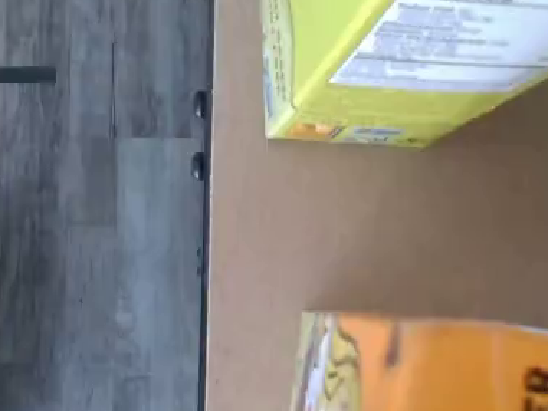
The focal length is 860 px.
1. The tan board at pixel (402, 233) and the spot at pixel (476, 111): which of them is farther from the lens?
The tan board at pixel (402, 233) is the farther one.
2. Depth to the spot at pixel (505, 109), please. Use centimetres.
I'd estimate 26.6cm.
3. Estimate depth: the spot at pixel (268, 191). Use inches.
Depth: 10.1in.
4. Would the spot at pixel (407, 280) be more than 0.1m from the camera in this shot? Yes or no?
Yes
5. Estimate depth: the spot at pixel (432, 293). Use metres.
About 0.258m.
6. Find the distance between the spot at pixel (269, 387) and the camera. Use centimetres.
25.1cm.
